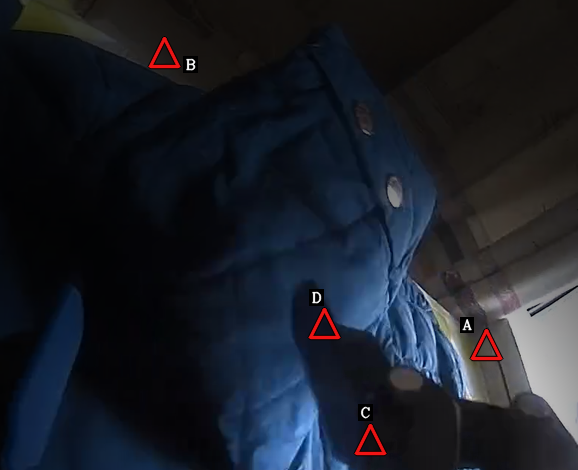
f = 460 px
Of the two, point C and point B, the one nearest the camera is point C.
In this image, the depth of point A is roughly sixty-nine centimetres.
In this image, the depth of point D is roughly eleven centimetres.
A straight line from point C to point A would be seventy centimetres long.
